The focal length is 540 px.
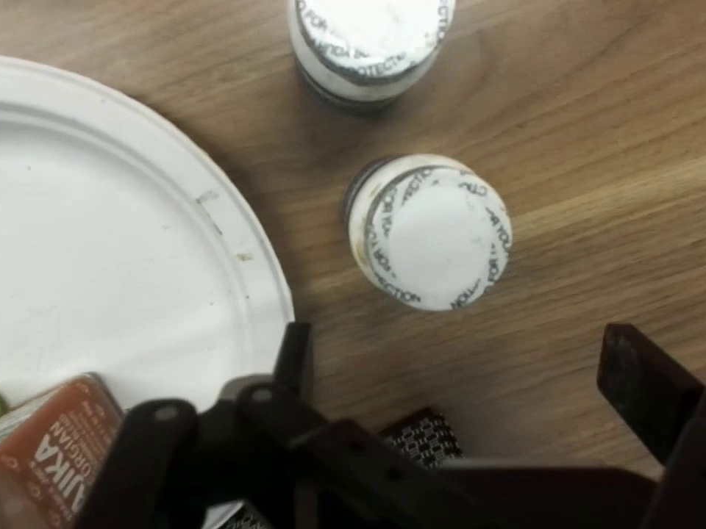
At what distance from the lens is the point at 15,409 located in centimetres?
22.0

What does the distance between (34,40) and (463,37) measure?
16.4cm

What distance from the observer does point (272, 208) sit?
224 millimetres

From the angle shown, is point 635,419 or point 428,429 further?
point 428,429

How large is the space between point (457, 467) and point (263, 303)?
12.8cm

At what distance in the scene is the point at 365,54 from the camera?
0.440ft

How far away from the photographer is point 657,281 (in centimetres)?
24.1

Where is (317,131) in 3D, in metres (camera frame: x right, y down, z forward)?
(-0.014, -0.054, 0.219)

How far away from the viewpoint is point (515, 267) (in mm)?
236

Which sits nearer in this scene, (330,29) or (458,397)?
(330,29)

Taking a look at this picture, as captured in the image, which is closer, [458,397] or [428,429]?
[428,429]

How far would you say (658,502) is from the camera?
75mm

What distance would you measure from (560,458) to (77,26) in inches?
10.97

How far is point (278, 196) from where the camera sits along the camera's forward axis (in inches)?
8.78

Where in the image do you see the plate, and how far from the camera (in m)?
[67, 242], 0.220 m

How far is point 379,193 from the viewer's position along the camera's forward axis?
152 mm

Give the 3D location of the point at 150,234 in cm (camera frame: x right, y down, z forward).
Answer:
(-8.2, -1.2, 22.1)

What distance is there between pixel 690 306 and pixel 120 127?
0.826 ft
